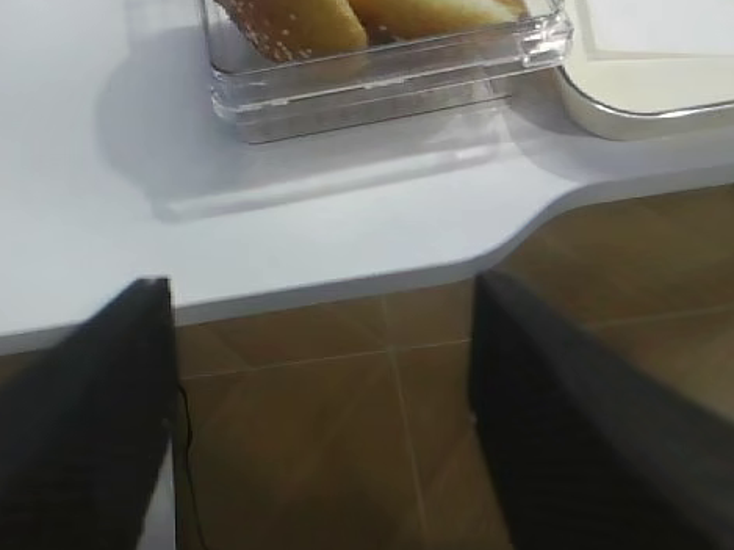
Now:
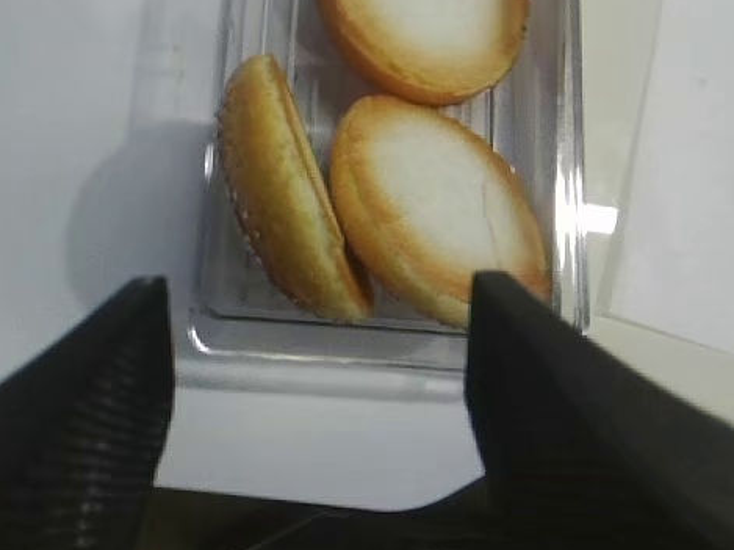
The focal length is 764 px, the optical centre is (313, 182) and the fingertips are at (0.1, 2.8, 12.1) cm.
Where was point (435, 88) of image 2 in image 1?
out of view
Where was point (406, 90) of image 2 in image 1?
out of view
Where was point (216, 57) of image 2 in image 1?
out of view
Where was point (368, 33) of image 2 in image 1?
out of view
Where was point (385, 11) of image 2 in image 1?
out of view
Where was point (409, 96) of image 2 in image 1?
out of view
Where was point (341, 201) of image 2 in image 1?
out of view
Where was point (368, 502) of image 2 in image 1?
[440, 258]
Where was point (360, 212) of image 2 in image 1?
out of view
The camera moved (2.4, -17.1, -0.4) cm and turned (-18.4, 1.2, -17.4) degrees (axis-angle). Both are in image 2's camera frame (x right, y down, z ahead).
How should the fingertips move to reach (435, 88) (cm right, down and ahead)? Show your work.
Match in image 1: out of view, so can't triangulate
Estimated depth ≈ 29.1 cm
Right of the camera = (x - centre x) · depth / focal length = (435 - 313) · 29.1 / 764 = 4.6 cm
Down from the camera = (y - centre y) · depth / focal length = (88 - 182) · 29.1 / 764 = -3.6 cm
Offset = (right, down, depth) - fingertips = (4.6, -3.6, 29.1) - (0.1, 2.8, 12.1) = (4.5, -6.4, 17.0) cm
If I closed now, would that point be between the fingertips? no
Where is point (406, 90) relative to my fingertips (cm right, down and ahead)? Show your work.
Match in image 1: out of view, so can't triangulate
Estimated depth ≈ 28.9 cm
Right of the camera = (x - centre x) · depth / focal length = (406 - 313) · 28.9 / 764 = 3.5 cm
Down from the camera = (y - centre y) · depth / focal length = (90 - 182) · 28.9 / 764 = -3.5 cm
Offset = (right, down, depth) - fingertips = (3.5, -3.5, 28.9) - (0.1, 2.8, 12.1) = (3.4, -6.3, 16.8) cm
If I closed now, would that point be between the fingertips? no
